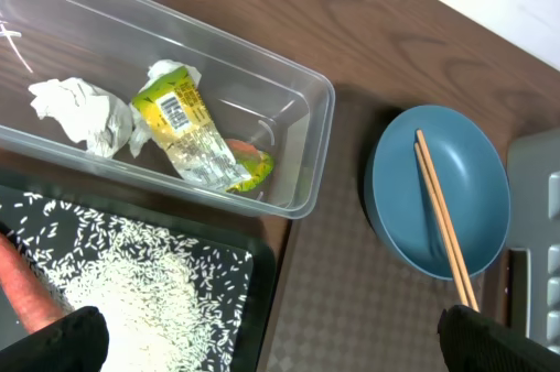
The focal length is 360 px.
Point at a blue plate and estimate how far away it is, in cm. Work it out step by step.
Position in the image: (471, 172)
Edges: (375, 149), (505, 235)
Apparent size = √((505 − 375)² + (235 − 149)²) = 156 px
True size ≈ 18.9 cm
Distance = focal length × true size ÷ apparent size = 360 × 18.9 ÷ 156 = 43.6 cm
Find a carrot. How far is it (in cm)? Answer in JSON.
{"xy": [38, 309], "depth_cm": 27.7}
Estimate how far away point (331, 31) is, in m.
0.450
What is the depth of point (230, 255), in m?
0.359
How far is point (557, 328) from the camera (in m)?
0.406
